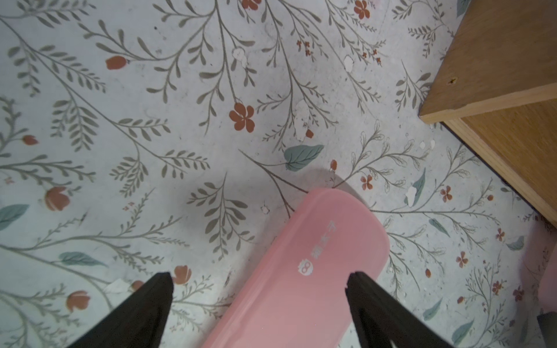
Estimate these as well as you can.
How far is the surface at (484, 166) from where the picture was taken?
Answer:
around 7.1 inches
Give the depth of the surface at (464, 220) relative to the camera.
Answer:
around 7.0 inches
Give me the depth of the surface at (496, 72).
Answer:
around 4.9 inches
